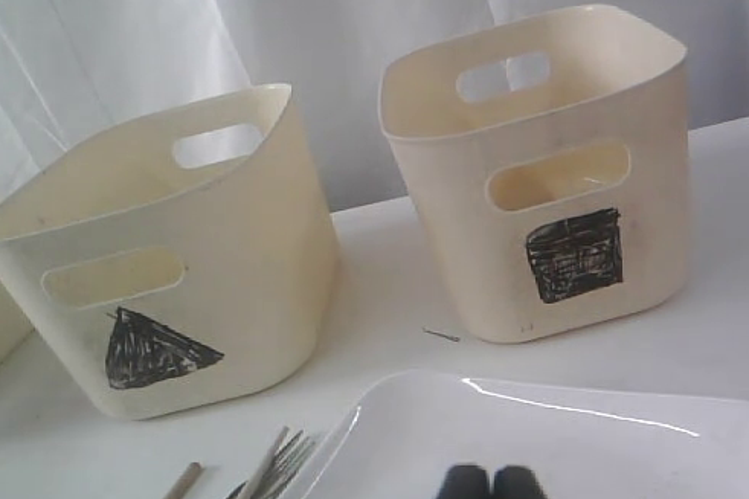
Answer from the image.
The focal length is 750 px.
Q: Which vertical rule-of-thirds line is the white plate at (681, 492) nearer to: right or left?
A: right
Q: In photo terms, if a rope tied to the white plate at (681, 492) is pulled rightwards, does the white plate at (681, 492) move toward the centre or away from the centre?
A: away from the centre
